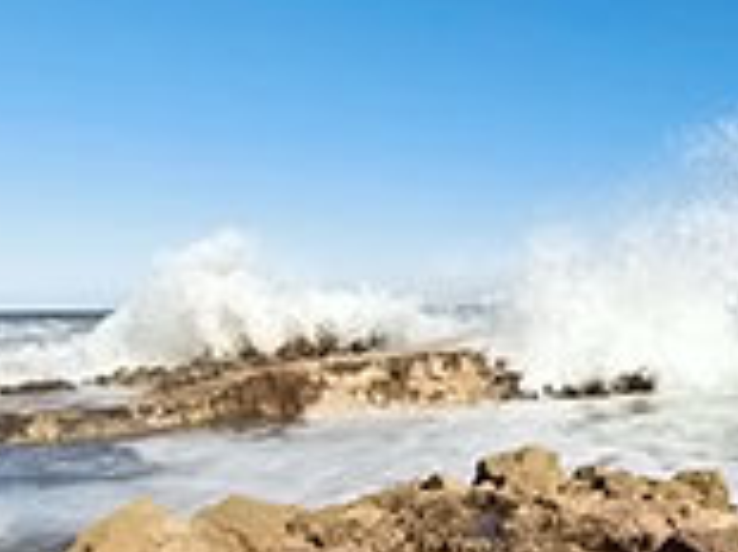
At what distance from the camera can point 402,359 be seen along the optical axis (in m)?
15.5

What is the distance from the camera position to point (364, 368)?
49.1 feet

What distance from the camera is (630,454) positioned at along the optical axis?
9.63 metres

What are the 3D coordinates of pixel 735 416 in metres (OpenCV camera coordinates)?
(3.88, 1.48, 11.61)

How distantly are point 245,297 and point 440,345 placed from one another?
3982 mm

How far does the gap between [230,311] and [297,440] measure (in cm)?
905

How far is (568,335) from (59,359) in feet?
31.7

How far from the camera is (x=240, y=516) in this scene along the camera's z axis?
5045mm

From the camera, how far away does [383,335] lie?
19.8 metres

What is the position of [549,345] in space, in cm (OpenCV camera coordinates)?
(260, 97, 1580)

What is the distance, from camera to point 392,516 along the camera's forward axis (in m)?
5.55

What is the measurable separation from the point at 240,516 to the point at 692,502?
226cm

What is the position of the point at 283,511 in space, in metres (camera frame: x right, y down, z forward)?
(-0.31, 1.04, 5.29)

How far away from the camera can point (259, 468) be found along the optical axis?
32.9 ft

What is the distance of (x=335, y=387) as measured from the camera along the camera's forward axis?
46.4 feet

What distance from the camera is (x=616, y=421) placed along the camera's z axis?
12.0 meters
